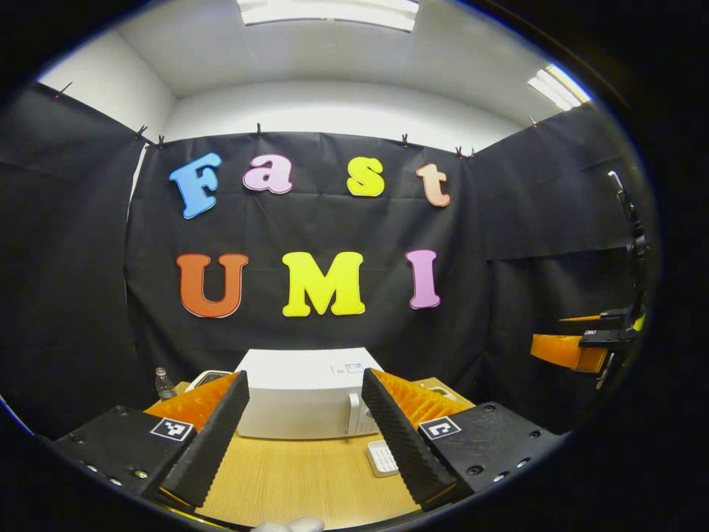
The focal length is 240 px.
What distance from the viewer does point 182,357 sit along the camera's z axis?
2.283ft

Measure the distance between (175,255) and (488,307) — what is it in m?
1.49

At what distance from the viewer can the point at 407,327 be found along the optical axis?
100.3 centimetres

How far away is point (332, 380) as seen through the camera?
495 millimetres

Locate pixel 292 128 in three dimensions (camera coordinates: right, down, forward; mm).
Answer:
(-275, -785, 968)

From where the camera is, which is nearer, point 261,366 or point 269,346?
point 261,366

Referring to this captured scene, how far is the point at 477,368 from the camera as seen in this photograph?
104.0 cm

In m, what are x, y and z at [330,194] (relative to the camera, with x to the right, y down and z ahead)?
(-0.095, -0.351, 0.977)

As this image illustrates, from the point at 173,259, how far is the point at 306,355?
0.68m

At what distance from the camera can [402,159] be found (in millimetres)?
1111

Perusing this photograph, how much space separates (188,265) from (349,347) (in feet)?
2.51

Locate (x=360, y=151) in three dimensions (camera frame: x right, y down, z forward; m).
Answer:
(0.051, -0.638, 1.047)

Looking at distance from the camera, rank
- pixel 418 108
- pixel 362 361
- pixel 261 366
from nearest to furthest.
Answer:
1. pixel 261 366
2. pixel 362 361
3. pixel 418 108

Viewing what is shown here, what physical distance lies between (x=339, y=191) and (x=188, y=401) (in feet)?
3.35

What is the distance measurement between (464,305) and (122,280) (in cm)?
153.2

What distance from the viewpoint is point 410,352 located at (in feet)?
3.26

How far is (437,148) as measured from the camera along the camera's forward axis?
1179 millimetres

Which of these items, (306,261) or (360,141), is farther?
(360,141)

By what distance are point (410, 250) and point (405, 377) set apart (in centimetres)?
65.9

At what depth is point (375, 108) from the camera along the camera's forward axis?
1113 millimetres

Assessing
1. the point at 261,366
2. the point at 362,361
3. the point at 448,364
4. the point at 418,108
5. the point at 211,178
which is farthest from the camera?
the point at 418,108

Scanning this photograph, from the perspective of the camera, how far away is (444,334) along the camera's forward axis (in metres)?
1.03
